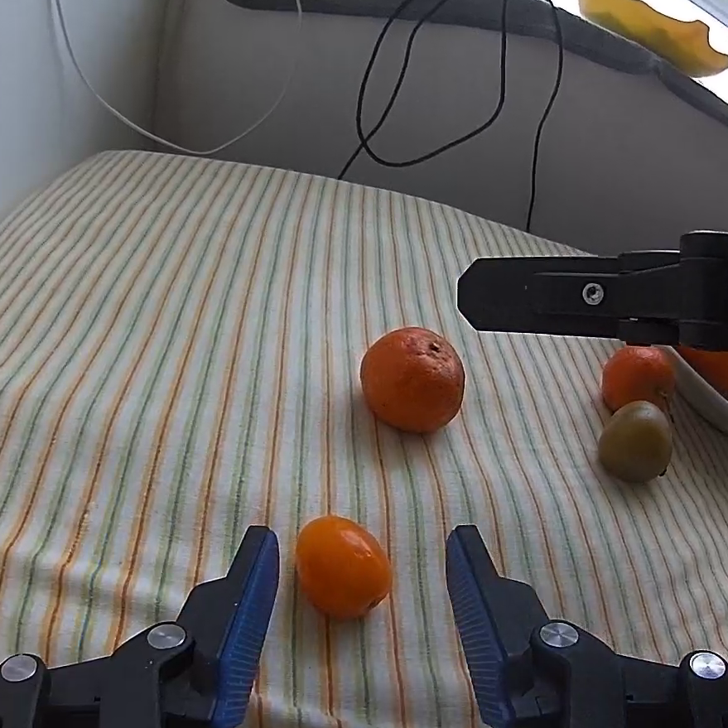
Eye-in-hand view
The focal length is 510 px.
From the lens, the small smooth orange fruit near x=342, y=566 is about 12 centimetres away.
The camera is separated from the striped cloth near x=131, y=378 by 17 centimetres.
